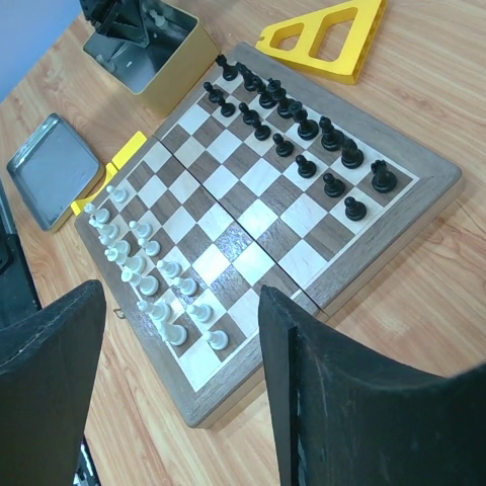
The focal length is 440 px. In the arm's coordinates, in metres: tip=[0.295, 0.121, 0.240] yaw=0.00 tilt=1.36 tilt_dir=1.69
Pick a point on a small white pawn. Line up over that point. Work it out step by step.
Small white pawn: pixel (218, 338)
Where the gripper would land: (336, 379)
Offset right in the image ~ -0.084 m
Offset up in the image ~ 0.035 m
Image right, in the arm's axes = (cos(yaw), sin(yaw)) = (cos(0.00), sin(0.00)) = (1.000, 0.000)
Image up, in the arm's axes = (-sin(yaw), cos(yaw)) = (0.000, 1.000)
Move = offset right * image right + offset up * image up = -0.084 * (1.000, 0.000) + 0.035 * (0.000, 1.000) = (-0.084, 0.035) m
New position = tip + move = (0.295, 0.121) + (-0.084, 0.035) = (0.211, 0.156) m
Length of the move = sqrt((-0.084)**2 + 0.035**2) = 0.091 m
Lined up to begin with (within 0.02 m)? 0.091 >= 0.02, so no
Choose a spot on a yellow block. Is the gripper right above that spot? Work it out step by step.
Yellow block: pixel (137, 141)
Where the gripper would land: (336, 379)
Offset right in the image ~ -0.190 m
Offset up in the image ~ 0.284 m
Image right, in the arm's axes = (cos(yaw), sin(yaw)) = (cos(0.00), sin(0.00)) = (1.000, 0.000)
Image up, in the arm's axes = (-sin(yaw), cos(yaw)) = (0.000, 1.000)
Move = offset right * image right + offset up * image up = -0.190 * (1.000, 0.000) + 0.284 * (0.000, 1.000) = (-0.190, 0.284) m
New position = tip + move = (0.295, 0.121) + (-0.190, 0.284) = (0.105, 0.405) m
Length of the move = sqrt((-0.190)**2 + 0.284**2) = 0.342 m
Lined up (within 0.02 m)? 0.342 >= 0.02, so no
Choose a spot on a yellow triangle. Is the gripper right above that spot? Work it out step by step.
Yellow triangle: pixel (307, 25)
Where the gripper would land: (336, 379)
Offset right in the image ~ 0.025 m, ignoring height (the point only appears left of the landing spot because of the viewpoint)
Offset up in the image ~ 0.353 m
Image right, in the arm's axes = (cos(yaw), sin(yaw)) = (cos(0.00), sin(0.00)) = (1.000, 0.000)
Image up, in the arm's axes = (-sin(yaw), cos(yaw)) = (0.000, 1.000)
Move = offset right * image right + offset up * image up = 0.025 * (1.000, 0.000) + 0.353 * (0.000, 1.000) = (0.025, 0.353) m
New position = tip + move = (0.295, 0.121) + (0.025, 0.353) = (0.320, 0.474) m
Length of the move = sqrt(0.025**2 + 0.353**2) = 0.354 m
Lined up (within 0.02 m)? 0.354 >= 0.02, so no
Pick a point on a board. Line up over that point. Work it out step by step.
Board: pixel (247, 223)
Where the gripper would land: (336, 379)
Offset right in the image ~ -0.054 m
Offset up in the image ~ 0.136 m
Image right, in the arm's axes = (cos(yaw), sin(yaw)) = (cos(0.00), sin(0.00)) = (1.000, 0.000)
Image up, in the arm's axes = (-sin(yaw), cos(yaw)) = (0.000, 1.000)
Move = offset right * image right + offset up * image up = -0.054 * (1.000, 0.000) + 0.136 * (0.000, 1.000) = (-0.054, 0.136) m
New position = tip + move = (0.295, 0.121) + (-0.054, 0.136) = (0.241, 0.257) m
Length of the move = sqrt((-0.054)**2 + 0.136**2) = 0.146 m
Lined up to begin with (within 0.02 m)? 0.146 >= 0.02, so no
